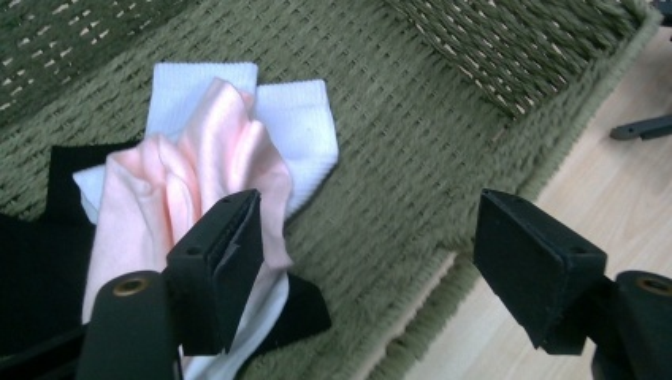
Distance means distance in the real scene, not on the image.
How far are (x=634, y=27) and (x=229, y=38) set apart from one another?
24.7 cm

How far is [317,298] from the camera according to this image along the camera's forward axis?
0.699 feet

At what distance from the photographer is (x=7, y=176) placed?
211 millimetres

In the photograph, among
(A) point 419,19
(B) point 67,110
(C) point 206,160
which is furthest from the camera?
(A) point 419,19

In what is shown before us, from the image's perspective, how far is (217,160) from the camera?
169 millimetres

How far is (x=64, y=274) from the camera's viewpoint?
7.29 inches

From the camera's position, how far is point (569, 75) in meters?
0.212

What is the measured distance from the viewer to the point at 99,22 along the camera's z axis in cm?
22.1

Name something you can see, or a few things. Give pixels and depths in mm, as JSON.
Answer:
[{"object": "black cloth", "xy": [32, 262], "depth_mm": 182}, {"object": "white cloth", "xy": [297, 119], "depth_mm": 240}, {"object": "pink cloth", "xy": [205, 159], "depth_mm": 168}]

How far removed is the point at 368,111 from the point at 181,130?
13.1 cm

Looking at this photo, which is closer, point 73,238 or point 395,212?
point 73,238

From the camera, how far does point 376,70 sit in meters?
0.267

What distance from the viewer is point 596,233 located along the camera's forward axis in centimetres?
27.2

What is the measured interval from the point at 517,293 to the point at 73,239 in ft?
0.708

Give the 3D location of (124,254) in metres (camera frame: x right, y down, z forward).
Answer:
(-0.106, 0.032, 0.171)

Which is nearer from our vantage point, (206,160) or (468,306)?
(206,160)

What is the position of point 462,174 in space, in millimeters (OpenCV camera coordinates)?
(94, -12, 257)

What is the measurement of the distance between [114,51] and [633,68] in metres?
0.436
